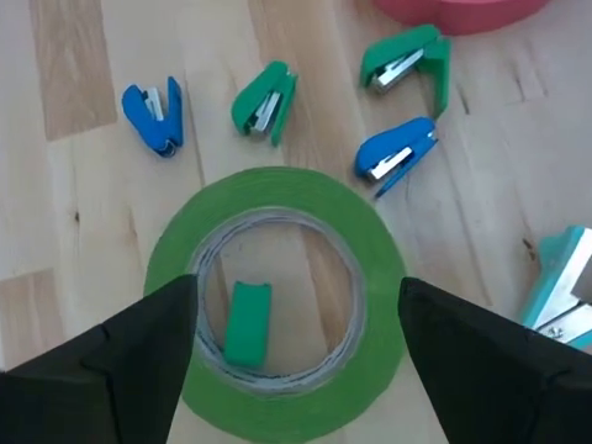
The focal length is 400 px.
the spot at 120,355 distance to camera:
6.1 cm
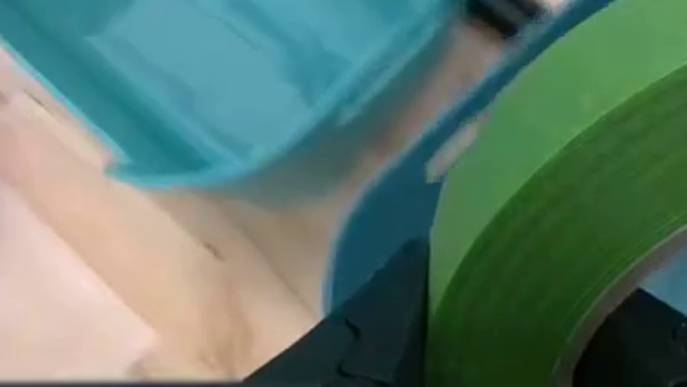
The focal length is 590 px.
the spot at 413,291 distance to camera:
8.2 cm
